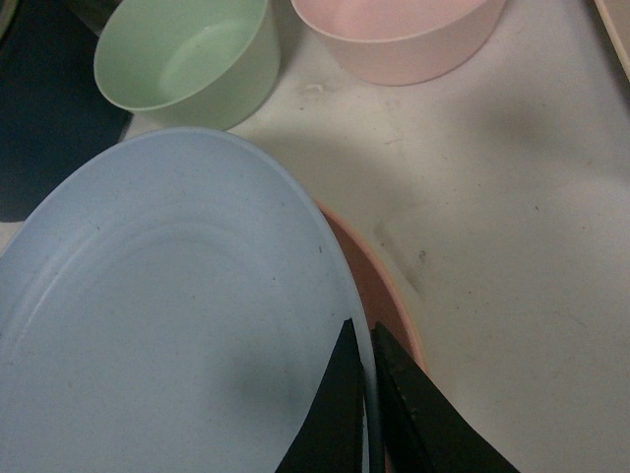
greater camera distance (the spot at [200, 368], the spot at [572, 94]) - The spot at [572, 94].
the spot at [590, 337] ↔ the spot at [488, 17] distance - 15 cm.
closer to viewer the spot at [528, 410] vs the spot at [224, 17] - The spot at [528, 410].
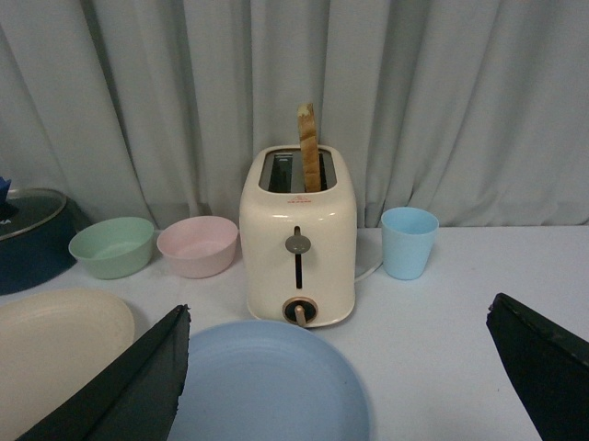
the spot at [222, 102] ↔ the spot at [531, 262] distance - 50 cm.
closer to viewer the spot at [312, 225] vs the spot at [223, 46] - The spot at [312, 225].
